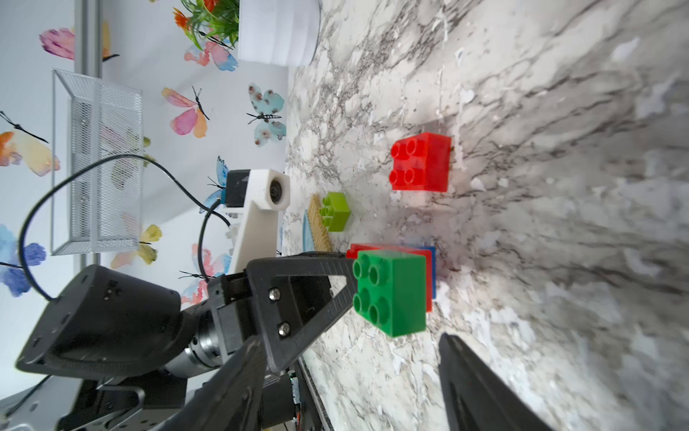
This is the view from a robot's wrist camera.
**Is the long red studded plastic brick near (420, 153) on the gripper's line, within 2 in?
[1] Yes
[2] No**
[2] No

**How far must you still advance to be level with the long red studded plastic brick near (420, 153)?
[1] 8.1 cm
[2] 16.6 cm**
[1] 8.1 cm

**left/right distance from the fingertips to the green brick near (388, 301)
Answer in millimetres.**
Right by 18 mm

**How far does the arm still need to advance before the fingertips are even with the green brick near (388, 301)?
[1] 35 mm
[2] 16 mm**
[2] 16 mm

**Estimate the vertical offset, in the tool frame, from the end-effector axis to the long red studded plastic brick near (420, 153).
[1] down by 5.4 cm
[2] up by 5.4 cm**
[2] up by 5.4 cm

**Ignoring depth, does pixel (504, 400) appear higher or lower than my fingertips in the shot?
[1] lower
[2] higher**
[1] lower

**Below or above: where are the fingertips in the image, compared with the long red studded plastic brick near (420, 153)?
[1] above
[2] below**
[2] below

